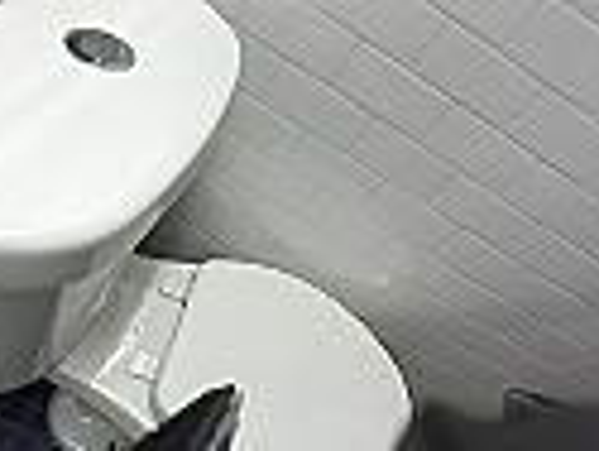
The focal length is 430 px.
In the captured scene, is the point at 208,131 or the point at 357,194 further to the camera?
the point at 357,194

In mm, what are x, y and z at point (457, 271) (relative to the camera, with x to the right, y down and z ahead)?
(281, 81, 770)

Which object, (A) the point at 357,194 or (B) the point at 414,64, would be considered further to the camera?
(A) the point at 357,194

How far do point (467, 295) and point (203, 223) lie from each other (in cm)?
51.2

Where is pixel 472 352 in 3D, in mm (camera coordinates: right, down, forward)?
(357, 264, 892)

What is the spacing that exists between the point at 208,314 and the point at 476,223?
0.458 m

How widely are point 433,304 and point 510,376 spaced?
0.866 feet

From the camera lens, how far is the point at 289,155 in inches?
27.39

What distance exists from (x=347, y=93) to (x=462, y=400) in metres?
0.770

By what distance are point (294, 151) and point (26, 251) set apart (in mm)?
495

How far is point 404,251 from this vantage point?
0.765m

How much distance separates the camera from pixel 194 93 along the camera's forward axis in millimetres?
391

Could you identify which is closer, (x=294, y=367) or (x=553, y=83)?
(x=553, y=83)

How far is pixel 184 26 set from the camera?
456 millimetres

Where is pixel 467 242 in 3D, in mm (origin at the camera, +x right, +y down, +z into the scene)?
(281, 28, 727)

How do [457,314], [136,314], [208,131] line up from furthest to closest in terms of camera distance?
[457,314]
[136,314]
[208,131]

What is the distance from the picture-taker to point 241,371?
0.653 m

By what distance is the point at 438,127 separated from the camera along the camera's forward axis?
2.030 ft

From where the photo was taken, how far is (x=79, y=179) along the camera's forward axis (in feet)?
0.889

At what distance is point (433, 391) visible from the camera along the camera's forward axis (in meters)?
0.994

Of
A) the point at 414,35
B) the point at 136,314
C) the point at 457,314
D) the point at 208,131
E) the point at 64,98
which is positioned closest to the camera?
the point at 64,98

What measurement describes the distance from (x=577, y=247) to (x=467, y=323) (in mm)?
247

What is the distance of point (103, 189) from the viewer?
0.276 m
